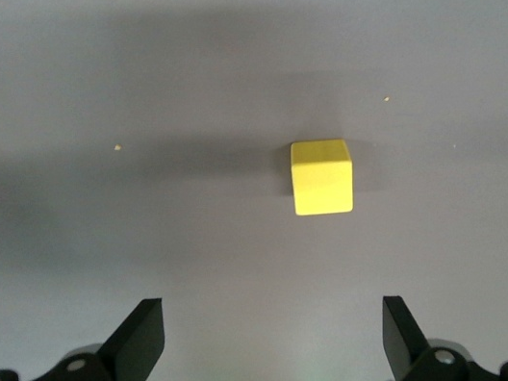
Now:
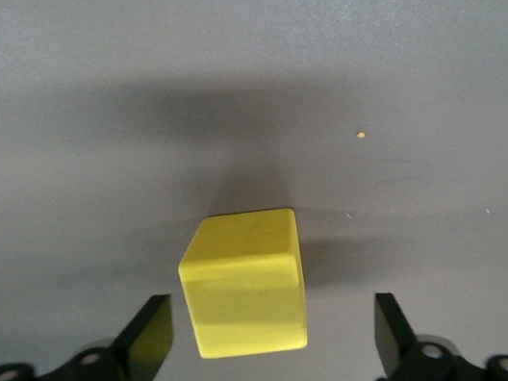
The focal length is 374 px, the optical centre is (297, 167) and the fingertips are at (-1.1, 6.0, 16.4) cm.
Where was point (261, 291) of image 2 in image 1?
[332, 179]
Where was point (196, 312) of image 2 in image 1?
[297, 189]
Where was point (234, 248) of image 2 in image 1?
[317, 158]
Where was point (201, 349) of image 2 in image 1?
[297, 210]
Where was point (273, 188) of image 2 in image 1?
[334, 127]
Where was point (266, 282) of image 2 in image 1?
[335, 175]
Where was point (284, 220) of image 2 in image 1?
[341, 145]
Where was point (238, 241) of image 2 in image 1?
[318, 154]
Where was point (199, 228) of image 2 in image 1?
[292, 147]
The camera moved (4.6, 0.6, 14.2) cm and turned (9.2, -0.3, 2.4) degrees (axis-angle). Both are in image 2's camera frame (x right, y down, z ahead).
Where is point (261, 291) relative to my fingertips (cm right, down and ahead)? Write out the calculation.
In image 1: (332, 179)
Lens distortion: small
Corrected for the turn = (332, 179) rotated by (-9.2, 0.3, -2.4) degrees = (336, 238)
Parallax in x = 336 - 261 = 75 px
Pixels from centre = 336 - 297 = 39 px
Depth = (focal length * move right - pixels from centre * move ahead) / parallax = (374 * 4.6 - 39 * 14.2) / 75 = (1720.4 - 553.8) / 75 = 1166.6 / 75 = 15.6 cm
Right of the camera = (x - centre x) * depth / focal length = (261 - 297) * 15.6 / 374 = -1.5 cm
Down from the camera = (y - centre y) * depth / focal length = (291 - 167) * 15.6 / 374 = 5.2 cm
Offset = (right, down, depth) - fingertips = (-1.5, 5.2, 15.6) - (-1.1, 6.0, 16.4) = (-0.4, -0.8, -0.8) cm
Between the fingers? yes
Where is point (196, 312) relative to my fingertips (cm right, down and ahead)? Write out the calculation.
In image 1: (297, 189)
Lens distortion: small
Corrected for the turn = (297, 189) rotated by (-9.2, 0.3, -2.4) degrees = (301, 250)
Parallax in x = 301 - 196 = 105 px
Pixels from centre = 301 - 297 = 4 px
Depth = (focal length * move right - pixels from centre * move ahead) / parallax = (374 * 4.6 - 4 * 14.2) / 105 = (1720.4 - 56.8) / 105 = 1663.6 / 105 = 15.8 cm
Right of the camera = (x - centre x) * depth / focal length = (196 - 297) * 15.8 / 374 = -4.3 cm
Down from the camera = (y - centre y) * depth / focal length = (312 - 167) * 15.8 / 374 = 6.1 cm
Offset = (right, down, depth) - fingertips = (-4.3, 6.1, 15.8) - (-1.1, 6.0, 16.4) = (-3.2, 0.1, -0.6) cm
Between the fingers? maybe
